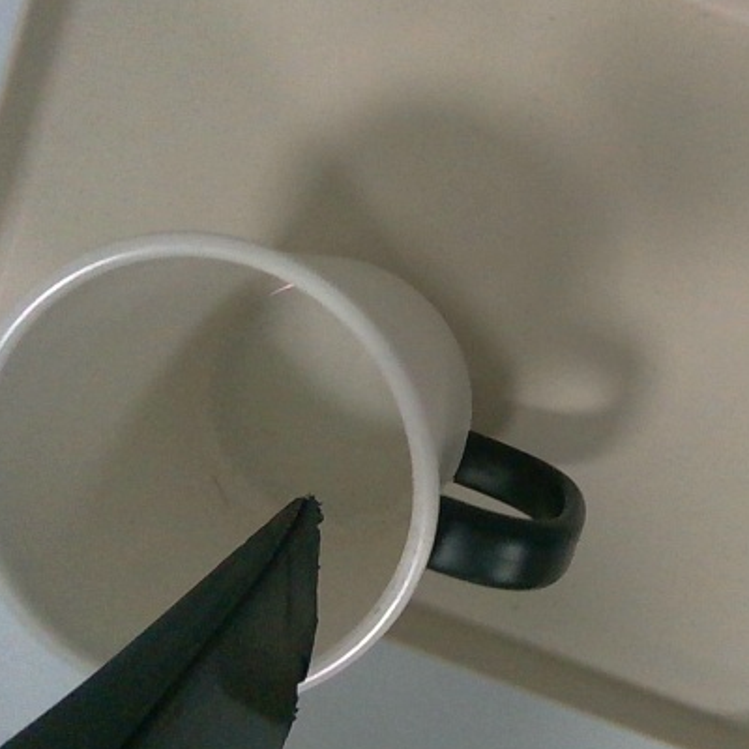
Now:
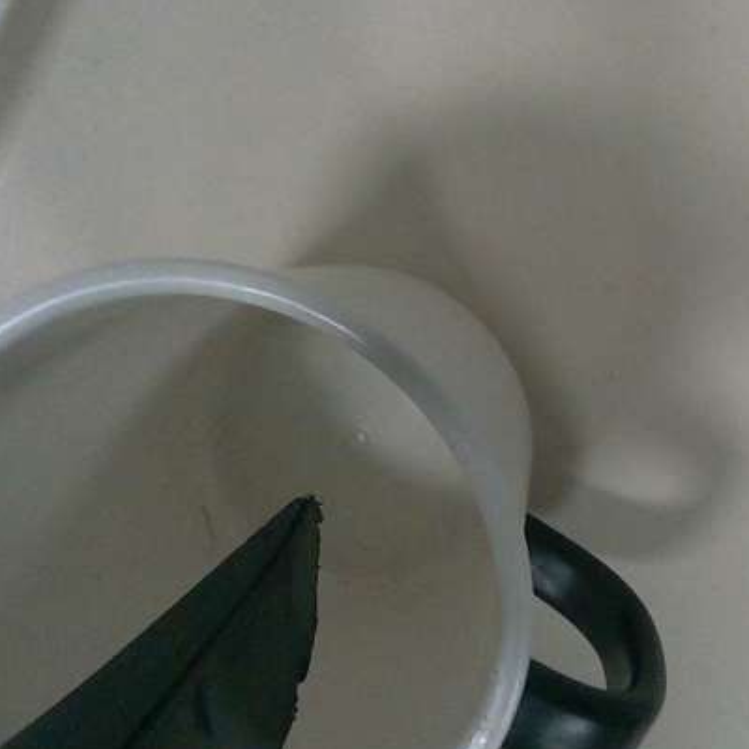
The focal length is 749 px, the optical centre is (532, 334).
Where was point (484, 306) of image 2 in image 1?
[412, 274]
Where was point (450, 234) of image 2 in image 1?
[374, 221]
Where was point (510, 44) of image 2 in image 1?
[393, 60]
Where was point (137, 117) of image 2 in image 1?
[108, 176]
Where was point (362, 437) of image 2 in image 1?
[334, 401]
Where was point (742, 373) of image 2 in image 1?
[632, 289]
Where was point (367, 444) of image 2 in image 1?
[339, 406]
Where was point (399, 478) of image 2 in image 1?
[370, 429]
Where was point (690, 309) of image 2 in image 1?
[579, 245]
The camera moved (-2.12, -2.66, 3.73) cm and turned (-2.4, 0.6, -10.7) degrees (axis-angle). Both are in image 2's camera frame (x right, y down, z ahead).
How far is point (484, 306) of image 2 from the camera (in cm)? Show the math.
In image 1: (412, 274)
Lens distortion: small
Corrected for the turn = (412, 274) rotated by (2.4, -0.6, 10.7) degrees = (420, 220)
Disparity in y = 220 - 306 = -86 px
Pixels from centre = 220 - 334 = -114 px
Depth = (focal length * move down - pixels from centre * move ahead) / disparity = (749 * (-2.66) - (-114) * 3.73) / (-86) = (-1992.34 - (-425.22)) / (-86) = -1567.12 / (-86) = 18.2 cm
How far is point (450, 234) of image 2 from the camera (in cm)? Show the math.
In image 1: (374, 221)
Lens distortion: small
Corrected for the turn = (374, 221) rotated by (2.4, -0.6, 10.7) degrees = (391, 160)
Disparity in y = 160 - 234 = -74 px
Pixels from centre = 160 - 334 = -174 px
Depth = (focal length * move down - pixels from centre * move ahead) / disparity = (749 * (-2.66) - (-174) * 3.73) / (-74) = (-1992.34 - (-649.02)) / (-74) = -1343.32 / (-74) = 18.2 cm
